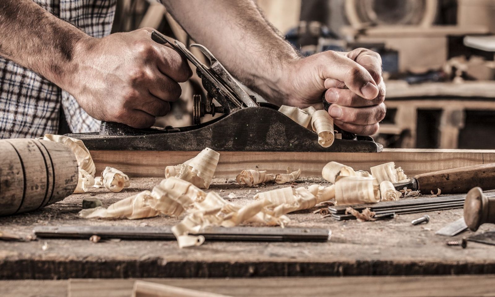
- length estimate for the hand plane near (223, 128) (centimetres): 32
